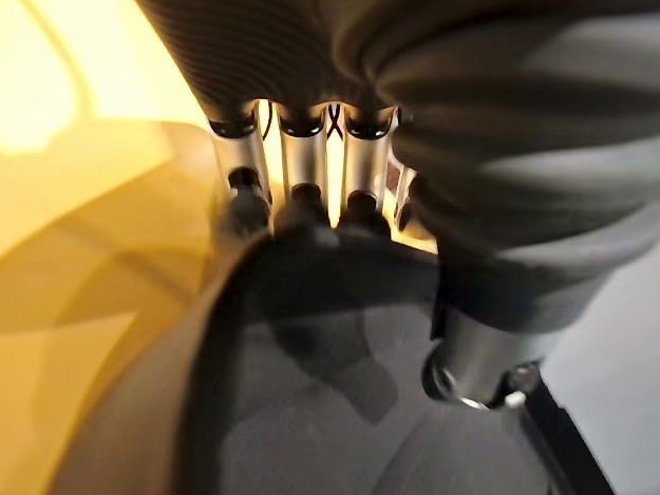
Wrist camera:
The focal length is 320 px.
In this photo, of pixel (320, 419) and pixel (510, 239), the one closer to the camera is pixel (510, 239).
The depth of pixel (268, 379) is 3.4 inches.
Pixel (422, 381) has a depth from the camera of 3.2 inches.
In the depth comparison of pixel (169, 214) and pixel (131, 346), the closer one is pixel (131, 346).
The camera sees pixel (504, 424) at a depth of 3.2 inches.
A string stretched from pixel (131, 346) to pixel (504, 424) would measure 4.4 inches.
